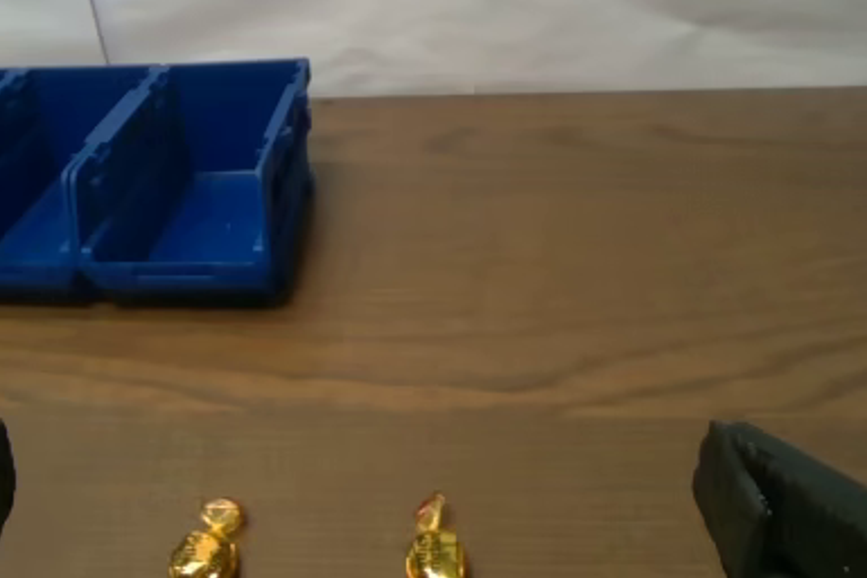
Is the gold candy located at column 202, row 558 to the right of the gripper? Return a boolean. false
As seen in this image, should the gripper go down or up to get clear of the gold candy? up
